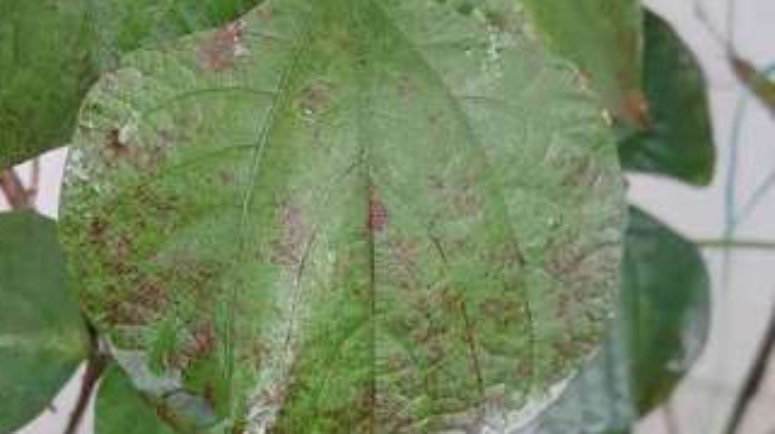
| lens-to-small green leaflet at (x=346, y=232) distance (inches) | 15.1 |
